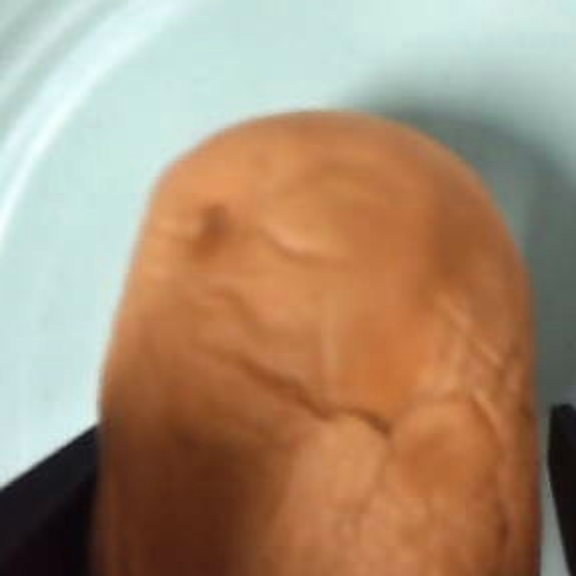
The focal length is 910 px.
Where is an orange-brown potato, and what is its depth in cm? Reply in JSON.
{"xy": [318, 504], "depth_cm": 8.4}
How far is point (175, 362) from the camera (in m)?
0.09
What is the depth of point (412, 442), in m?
0.09
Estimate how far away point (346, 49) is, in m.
0.14
